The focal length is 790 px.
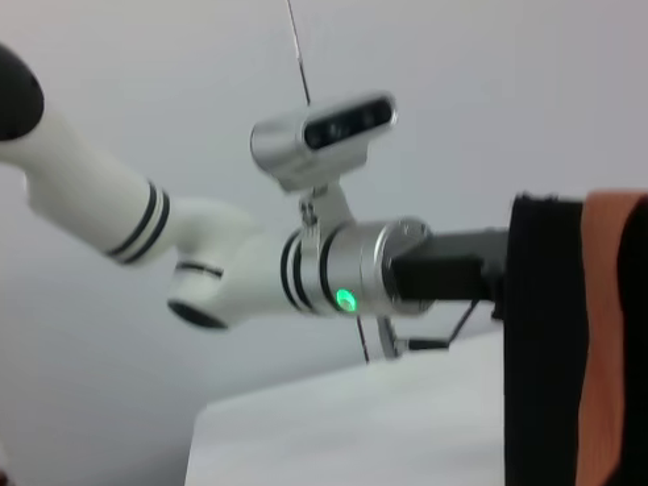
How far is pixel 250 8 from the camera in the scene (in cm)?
81.0

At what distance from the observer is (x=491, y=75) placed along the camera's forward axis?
0.849 metres

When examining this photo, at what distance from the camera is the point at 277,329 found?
0.868m

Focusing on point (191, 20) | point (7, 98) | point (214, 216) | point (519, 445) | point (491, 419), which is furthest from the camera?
point (191, 20)

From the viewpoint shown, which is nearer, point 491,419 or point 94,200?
point 94,200

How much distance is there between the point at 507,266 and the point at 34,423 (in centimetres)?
67.7

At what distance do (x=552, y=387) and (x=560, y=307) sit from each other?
35 mm

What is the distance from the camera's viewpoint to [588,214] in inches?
11.54

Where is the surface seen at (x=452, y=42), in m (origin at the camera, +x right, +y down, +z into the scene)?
(0.133, -0.208, 0.839)

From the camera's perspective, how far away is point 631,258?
28.4 centimetres

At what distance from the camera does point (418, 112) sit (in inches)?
33.31

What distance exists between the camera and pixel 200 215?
22.99 inches

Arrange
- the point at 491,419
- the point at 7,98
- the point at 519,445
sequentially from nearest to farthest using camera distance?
the point at 519,445 < the point at 7,98 < the point at 491,419

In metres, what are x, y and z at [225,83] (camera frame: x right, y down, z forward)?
(-0.101, -0.164, 0.820)

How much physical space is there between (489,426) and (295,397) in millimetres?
234

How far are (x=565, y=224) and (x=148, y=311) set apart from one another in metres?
0.620

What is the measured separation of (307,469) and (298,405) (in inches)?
5.81

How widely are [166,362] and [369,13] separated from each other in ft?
1.401

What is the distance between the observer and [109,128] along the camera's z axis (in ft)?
2.681

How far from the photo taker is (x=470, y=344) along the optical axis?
86.4 centimetres

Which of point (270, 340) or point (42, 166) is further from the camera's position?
point (270, 340)

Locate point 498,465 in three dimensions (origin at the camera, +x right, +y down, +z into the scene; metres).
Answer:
(0.128, 0.164, 0.592)

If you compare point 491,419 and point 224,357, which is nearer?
point 491,419
